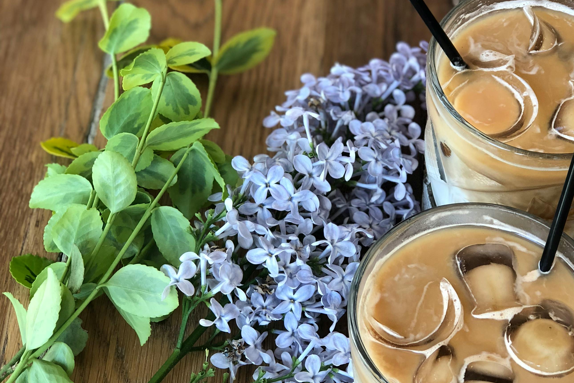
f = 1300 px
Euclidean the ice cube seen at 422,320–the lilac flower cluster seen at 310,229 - 0.07 m
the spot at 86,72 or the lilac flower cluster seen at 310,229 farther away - the spot at 86,72
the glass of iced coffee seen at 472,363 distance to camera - 0.41 m
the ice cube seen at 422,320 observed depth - 0.42 m
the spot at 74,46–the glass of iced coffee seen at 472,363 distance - 0.26 m
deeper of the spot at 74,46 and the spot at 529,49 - the spot at 74,46
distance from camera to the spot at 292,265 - 0.45 m
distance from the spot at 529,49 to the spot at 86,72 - 0.20 m
